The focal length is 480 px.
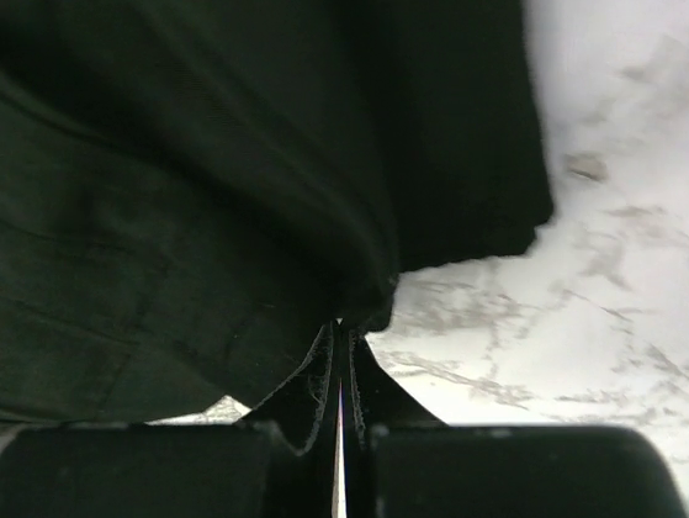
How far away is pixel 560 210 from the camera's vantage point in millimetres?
142

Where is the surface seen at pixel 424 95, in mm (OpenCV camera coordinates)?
(21, -43, 129)

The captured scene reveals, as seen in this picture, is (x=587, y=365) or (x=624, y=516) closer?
(x=624, y=516)

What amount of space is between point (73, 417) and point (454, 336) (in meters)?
0.150

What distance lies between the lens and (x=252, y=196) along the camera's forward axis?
0.477 ft

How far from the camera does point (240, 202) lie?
14.9cm

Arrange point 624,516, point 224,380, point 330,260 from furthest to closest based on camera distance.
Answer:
1. point 224,380
2. point 330,260
3. point 624,516

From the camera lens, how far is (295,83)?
0.405 feet

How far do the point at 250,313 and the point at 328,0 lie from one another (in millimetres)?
98

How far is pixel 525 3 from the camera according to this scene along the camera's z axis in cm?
11.3

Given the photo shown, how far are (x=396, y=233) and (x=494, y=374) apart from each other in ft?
0.249

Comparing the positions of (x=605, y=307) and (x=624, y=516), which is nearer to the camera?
(x=624, y=516)

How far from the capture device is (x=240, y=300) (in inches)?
6.43

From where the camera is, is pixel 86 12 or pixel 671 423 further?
pixel 671 423

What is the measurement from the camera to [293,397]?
89mm

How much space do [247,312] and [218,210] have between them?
0.036 m

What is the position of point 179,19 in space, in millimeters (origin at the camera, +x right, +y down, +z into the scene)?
(-41, -60, 121)

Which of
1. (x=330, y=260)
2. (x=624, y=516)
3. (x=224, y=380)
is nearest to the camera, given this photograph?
(x=624, y=516)

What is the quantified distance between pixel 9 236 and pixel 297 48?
116mm

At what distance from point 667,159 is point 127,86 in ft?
0.493

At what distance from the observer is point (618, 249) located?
0.480 feet

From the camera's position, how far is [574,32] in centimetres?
11.5

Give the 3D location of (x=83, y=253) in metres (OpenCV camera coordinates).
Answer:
(-0.089, -0.002, 0.163)
